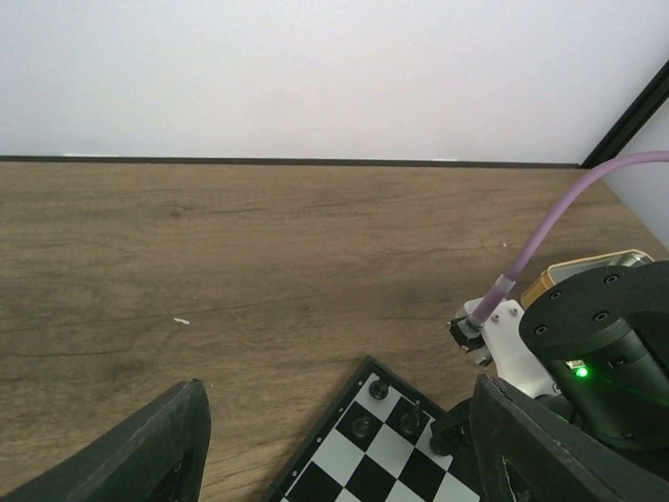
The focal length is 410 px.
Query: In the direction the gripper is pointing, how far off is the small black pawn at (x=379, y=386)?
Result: 210 millimetres
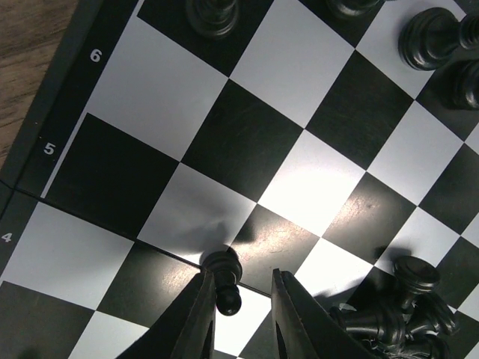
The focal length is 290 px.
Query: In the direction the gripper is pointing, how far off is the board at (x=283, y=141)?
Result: 28 millimetres
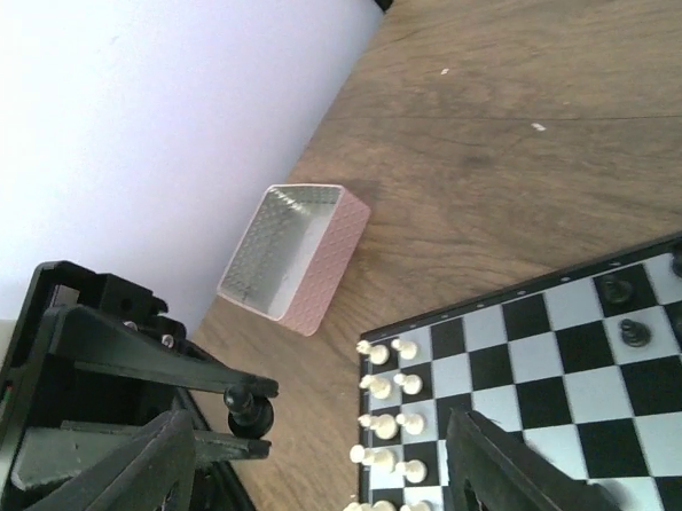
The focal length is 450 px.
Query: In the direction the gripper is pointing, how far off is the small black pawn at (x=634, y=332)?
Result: 154 millimetres
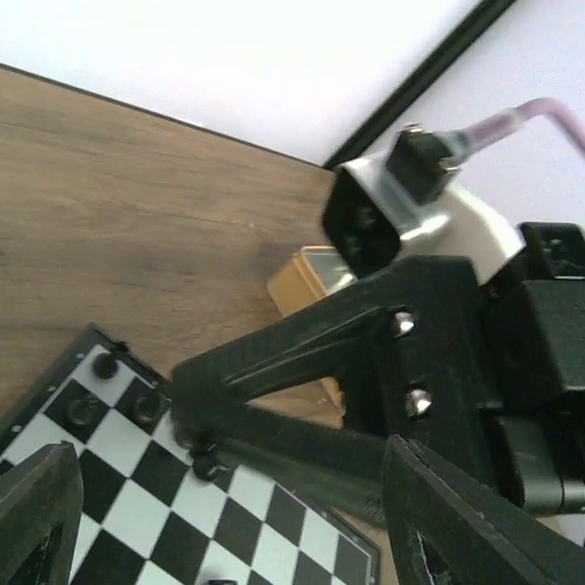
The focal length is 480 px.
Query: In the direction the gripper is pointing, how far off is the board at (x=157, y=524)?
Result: 121 millimetres
